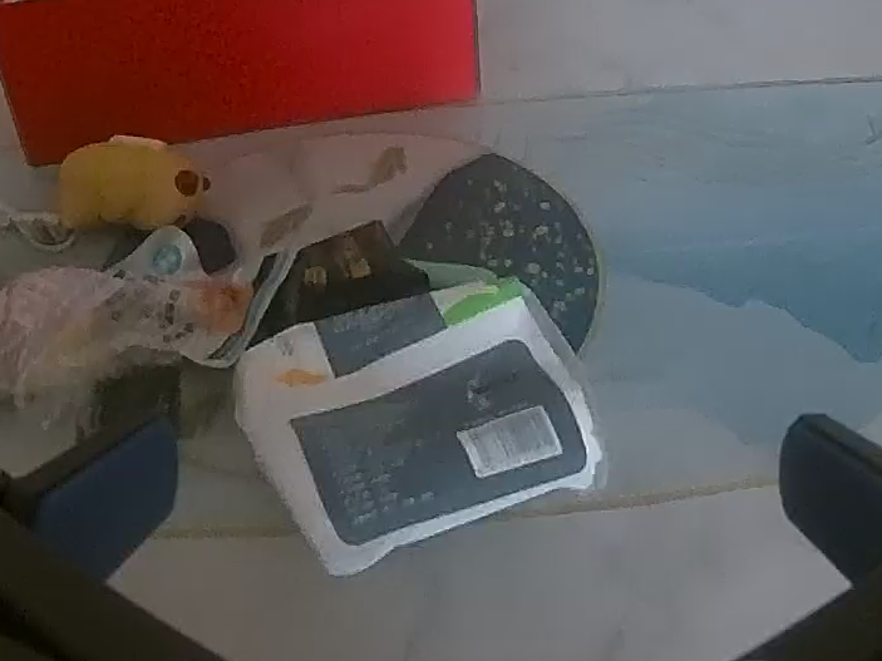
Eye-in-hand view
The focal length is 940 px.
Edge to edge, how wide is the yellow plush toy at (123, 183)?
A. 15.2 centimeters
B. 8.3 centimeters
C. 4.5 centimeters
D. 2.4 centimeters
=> C.
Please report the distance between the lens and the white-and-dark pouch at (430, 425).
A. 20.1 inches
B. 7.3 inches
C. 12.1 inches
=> C.
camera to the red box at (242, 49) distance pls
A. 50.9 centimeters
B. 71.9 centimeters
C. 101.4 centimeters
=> A.
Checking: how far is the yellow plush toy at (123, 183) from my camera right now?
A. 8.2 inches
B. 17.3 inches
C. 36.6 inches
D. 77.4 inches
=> B.
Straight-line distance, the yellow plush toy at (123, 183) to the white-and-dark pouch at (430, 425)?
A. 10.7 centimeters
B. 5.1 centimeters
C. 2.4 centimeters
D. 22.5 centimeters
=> D.
